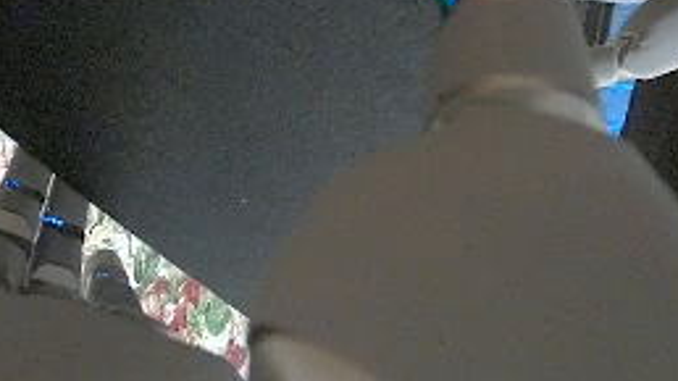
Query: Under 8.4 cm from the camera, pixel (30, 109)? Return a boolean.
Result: false
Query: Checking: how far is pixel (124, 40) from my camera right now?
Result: about 11.2 cm
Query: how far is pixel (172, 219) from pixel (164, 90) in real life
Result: about 4.0 cm
